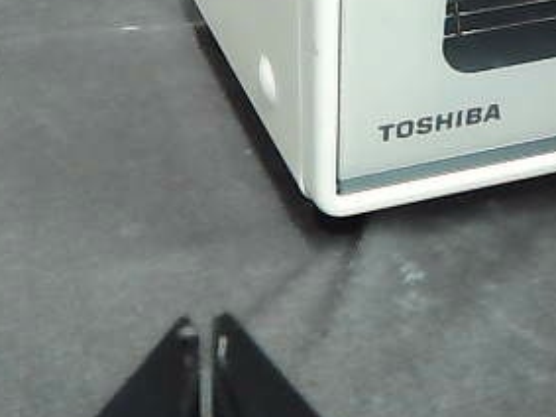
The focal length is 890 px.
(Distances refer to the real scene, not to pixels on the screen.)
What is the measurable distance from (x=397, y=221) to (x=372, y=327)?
54mm

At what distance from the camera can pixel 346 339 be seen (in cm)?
28.5

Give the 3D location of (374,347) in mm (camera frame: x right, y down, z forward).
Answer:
(29, 42, 283)

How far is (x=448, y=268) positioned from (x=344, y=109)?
7.3 centimetres

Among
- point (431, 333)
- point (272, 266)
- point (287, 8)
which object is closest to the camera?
point (287, 8)

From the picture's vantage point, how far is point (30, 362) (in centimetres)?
27.8

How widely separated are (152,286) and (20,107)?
0.466 feet

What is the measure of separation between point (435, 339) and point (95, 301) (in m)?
0.111

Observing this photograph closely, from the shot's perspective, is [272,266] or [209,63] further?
[209,63]

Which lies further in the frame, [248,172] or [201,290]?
[248,172]

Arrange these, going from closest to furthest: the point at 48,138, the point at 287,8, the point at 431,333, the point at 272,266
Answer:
the point at 287,8
the point at 431,333
the point at 272,266
the point at 48,138

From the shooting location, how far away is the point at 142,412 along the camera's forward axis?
0.301ft

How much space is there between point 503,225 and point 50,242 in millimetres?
164

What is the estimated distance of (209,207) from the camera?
33.9 cm

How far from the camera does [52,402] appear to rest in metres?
0.266

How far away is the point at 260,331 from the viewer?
0.289m

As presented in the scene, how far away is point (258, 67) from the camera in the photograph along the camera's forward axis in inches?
12.47

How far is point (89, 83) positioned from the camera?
416mm

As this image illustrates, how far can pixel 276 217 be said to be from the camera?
0.334m

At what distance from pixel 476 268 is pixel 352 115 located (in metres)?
0.074

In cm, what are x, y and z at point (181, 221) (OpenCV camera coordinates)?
(-3.6, 0.5, 33.3)

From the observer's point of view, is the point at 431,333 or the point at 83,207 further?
the point at 83,207

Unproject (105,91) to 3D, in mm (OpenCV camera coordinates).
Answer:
(-81, -55, 411)
